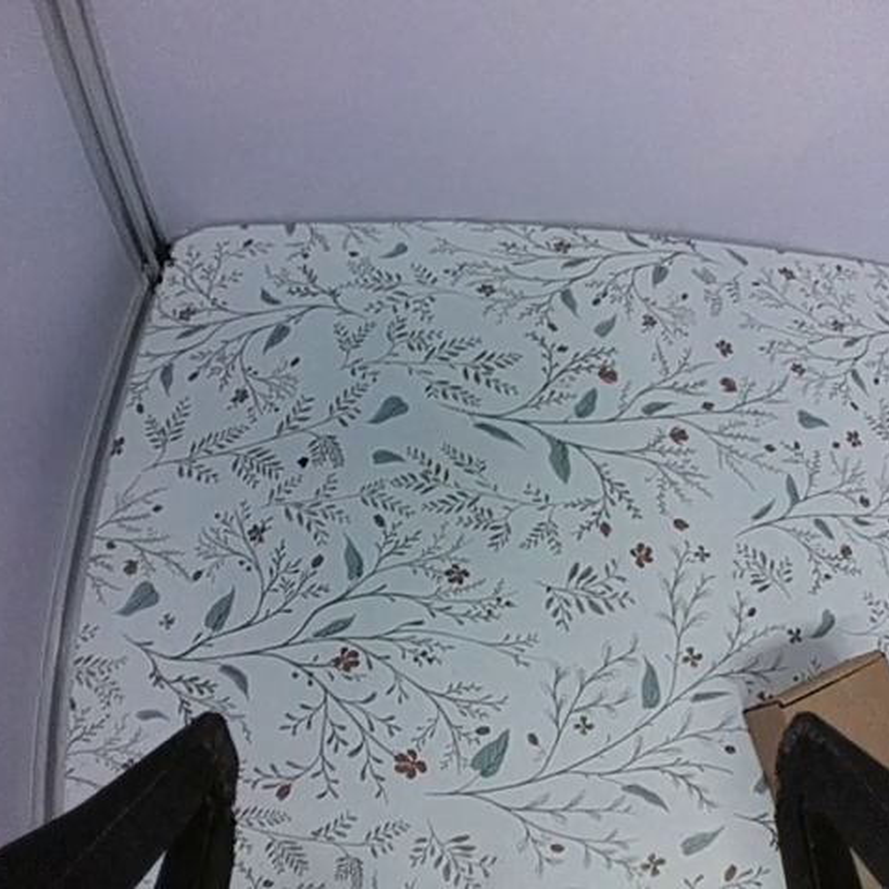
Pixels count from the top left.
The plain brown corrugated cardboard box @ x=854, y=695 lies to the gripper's right.
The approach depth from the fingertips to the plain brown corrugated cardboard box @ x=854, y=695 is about 17.4 centimetres.
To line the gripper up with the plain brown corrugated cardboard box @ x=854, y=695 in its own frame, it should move 22.0 centimetres to the right and 20.3 centimetres down.
